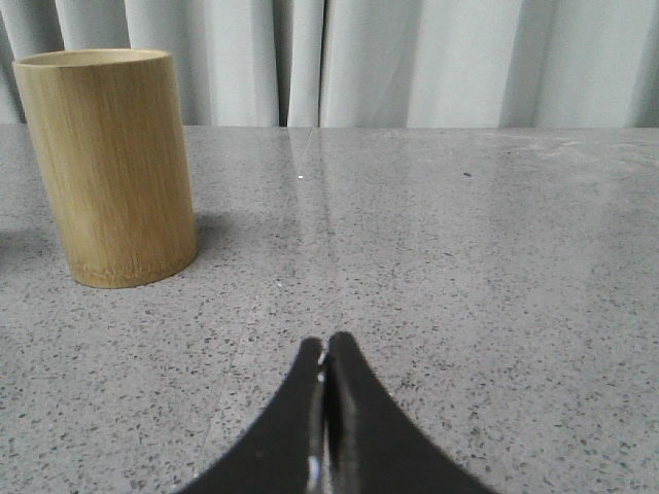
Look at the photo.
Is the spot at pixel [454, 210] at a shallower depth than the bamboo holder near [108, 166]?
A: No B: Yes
A: No

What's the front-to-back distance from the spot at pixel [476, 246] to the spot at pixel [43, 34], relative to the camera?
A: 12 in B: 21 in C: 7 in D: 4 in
A: 12 in

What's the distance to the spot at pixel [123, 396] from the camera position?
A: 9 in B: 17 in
A: 9 in

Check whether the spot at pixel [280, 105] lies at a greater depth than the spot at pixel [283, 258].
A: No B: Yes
B: Yes

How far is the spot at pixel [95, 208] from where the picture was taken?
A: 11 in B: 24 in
A: 11 in

